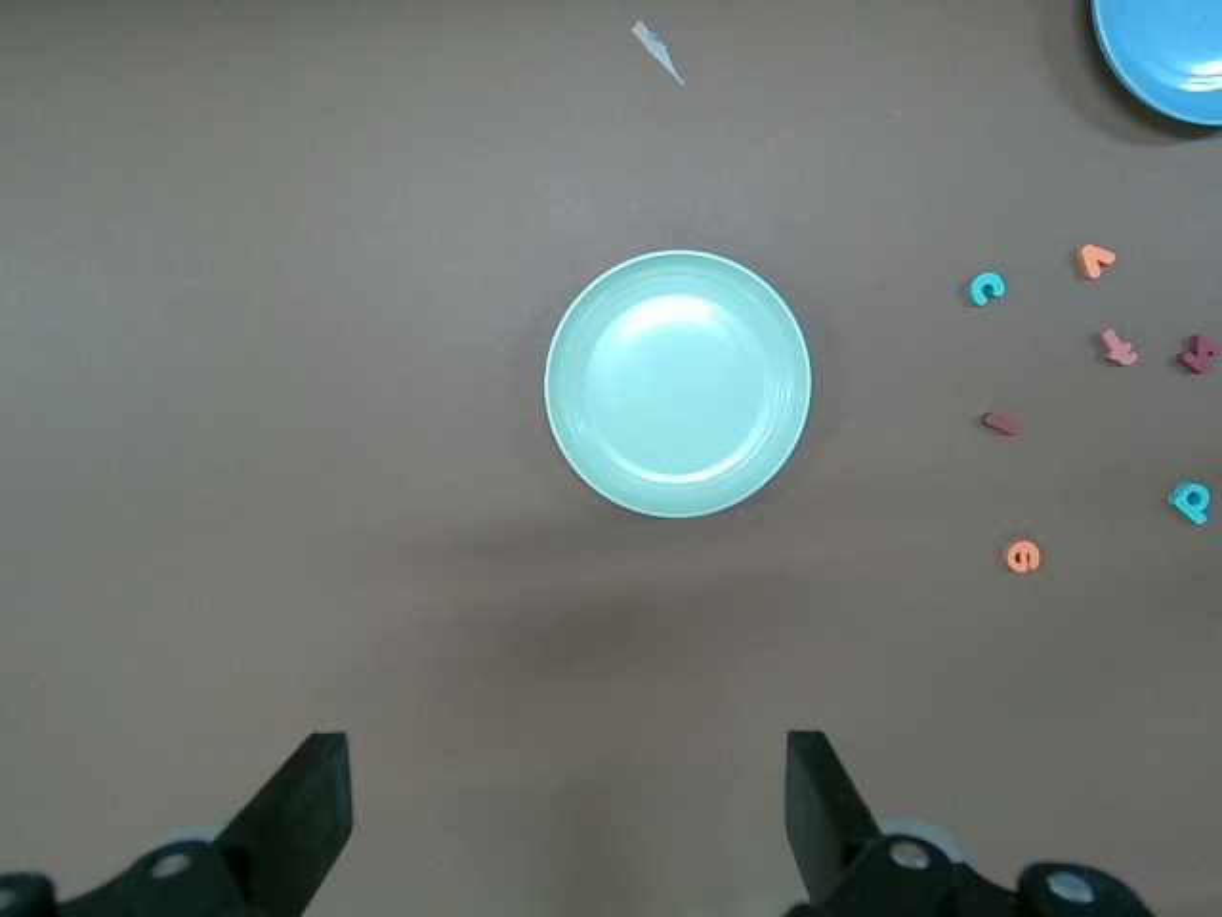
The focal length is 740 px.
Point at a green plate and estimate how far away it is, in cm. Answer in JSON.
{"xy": [676, 383], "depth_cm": 56.9}
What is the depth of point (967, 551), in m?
0.59
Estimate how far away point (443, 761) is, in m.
0.62
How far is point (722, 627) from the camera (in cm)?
60.0
